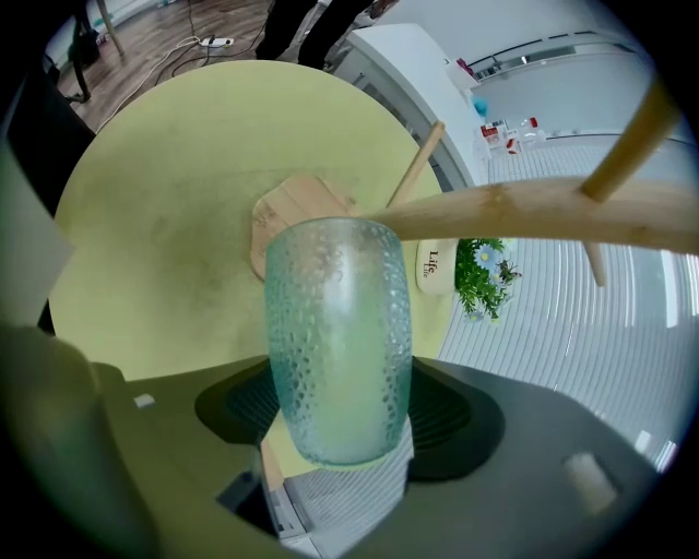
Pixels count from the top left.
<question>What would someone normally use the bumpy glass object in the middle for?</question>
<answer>It is normally used for holding a drink.</answer>
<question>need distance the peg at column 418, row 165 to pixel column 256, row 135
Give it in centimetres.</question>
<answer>18.4 centimetres</answer>
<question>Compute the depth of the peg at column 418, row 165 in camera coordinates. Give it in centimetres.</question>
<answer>Its depth is about 9.0 centimetres.</answer>
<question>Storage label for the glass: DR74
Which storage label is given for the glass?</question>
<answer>The glass's storage label is DR74.</answer>
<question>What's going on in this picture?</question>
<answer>A wrist or gripper camera looks over a round yellowish table with a textured glass close up, a wooden stand with pegs, a wooden board and a potted plant with flowers, while someone's legs show in the background.</answer>
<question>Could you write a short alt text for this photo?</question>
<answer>Fisheye view of a textured glass, a wooden rack and a potted plant at a round yellow-green table.</answer>
